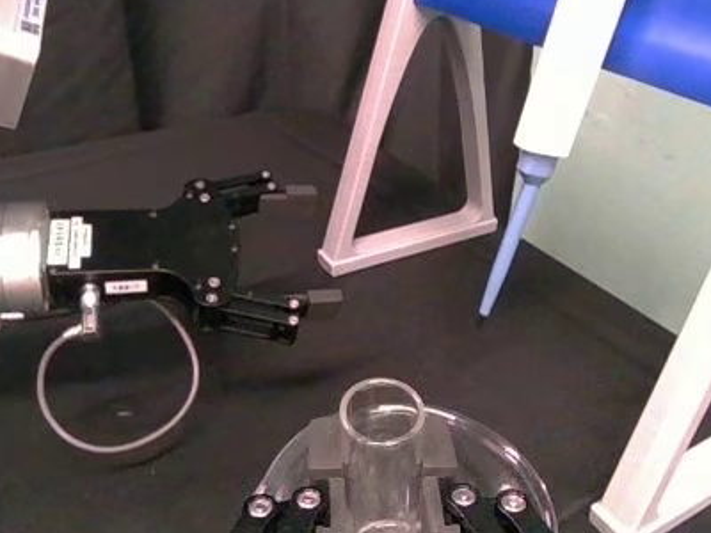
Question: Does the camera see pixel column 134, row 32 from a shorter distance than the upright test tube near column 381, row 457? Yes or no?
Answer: No.

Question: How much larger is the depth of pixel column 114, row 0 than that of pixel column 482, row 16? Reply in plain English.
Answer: Depth difference is 27.0cm.

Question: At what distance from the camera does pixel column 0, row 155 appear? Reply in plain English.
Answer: Around 72.0cm.

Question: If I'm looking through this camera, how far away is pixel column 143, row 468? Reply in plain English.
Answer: Somewhere near 38.4cm.

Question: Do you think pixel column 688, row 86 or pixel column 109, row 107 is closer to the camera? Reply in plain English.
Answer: Pixel column 688, row 86 is nearer.

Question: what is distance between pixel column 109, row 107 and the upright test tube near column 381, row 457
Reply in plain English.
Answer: Roughly 69.3cm in a straight line.

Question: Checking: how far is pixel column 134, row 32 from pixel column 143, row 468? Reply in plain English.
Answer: Approximately 50.9cm.

